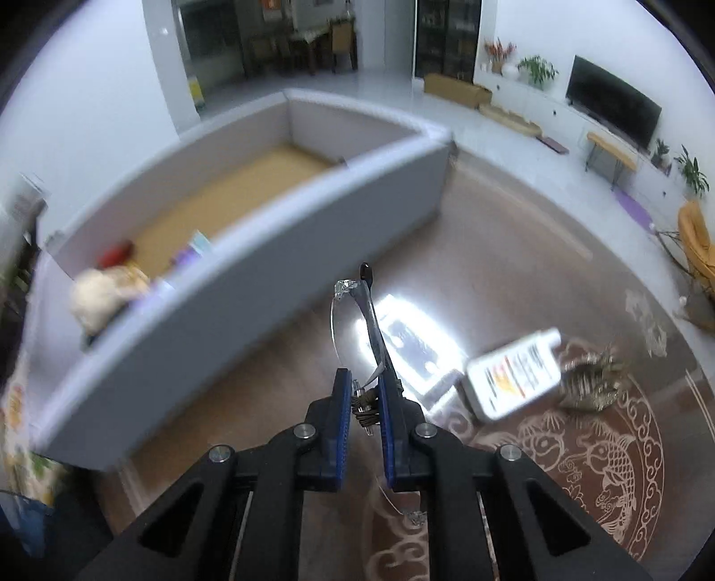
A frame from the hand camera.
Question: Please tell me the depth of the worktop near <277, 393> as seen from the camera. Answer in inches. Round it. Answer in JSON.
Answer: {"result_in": 7}

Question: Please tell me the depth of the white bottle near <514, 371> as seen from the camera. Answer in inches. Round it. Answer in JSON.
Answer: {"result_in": 7}

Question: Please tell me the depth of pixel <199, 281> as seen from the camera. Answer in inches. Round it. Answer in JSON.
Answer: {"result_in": 5}

